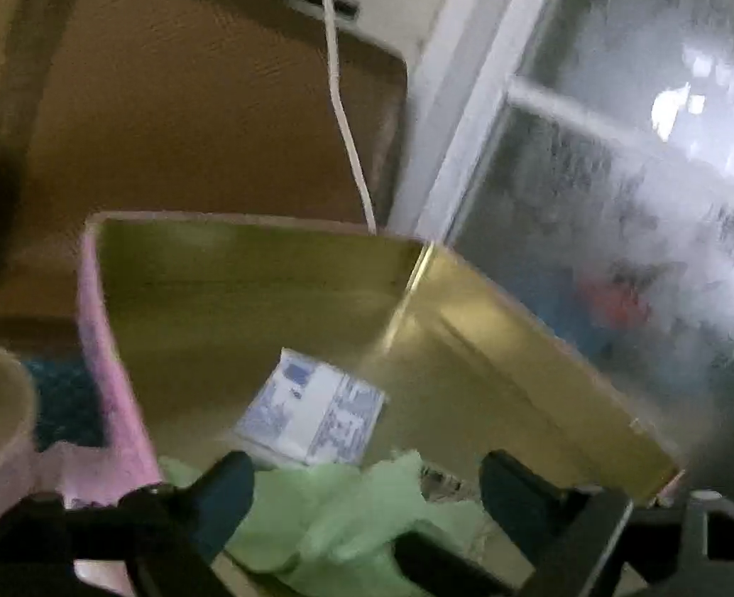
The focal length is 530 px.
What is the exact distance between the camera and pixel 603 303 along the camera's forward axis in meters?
0.459

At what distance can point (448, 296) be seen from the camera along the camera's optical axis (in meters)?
0.448

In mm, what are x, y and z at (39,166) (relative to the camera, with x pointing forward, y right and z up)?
(340, -249, 105)

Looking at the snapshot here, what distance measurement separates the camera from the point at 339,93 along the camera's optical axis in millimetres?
454

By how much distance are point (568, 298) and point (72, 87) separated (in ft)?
1.539

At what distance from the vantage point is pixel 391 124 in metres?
0.519

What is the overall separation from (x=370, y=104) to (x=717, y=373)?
398 millimetres

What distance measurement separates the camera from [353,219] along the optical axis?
20.52 inches

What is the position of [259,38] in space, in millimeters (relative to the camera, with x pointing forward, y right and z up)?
(390, -88, 214)

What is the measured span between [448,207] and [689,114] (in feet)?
0.917

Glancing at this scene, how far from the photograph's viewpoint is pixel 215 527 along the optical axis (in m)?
0.112

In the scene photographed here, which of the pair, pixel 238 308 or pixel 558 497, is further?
pixel 238 308

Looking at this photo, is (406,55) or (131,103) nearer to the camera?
(131,103)

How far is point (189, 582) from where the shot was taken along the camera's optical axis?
66mm

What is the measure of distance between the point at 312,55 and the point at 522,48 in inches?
8.89

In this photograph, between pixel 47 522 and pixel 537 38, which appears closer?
pixel 47 522

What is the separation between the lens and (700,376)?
0.390 metres

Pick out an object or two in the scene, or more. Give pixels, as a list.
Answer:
- pink box [112, 347]
- green cloth [341, 525]
- small white packet [311, 418]
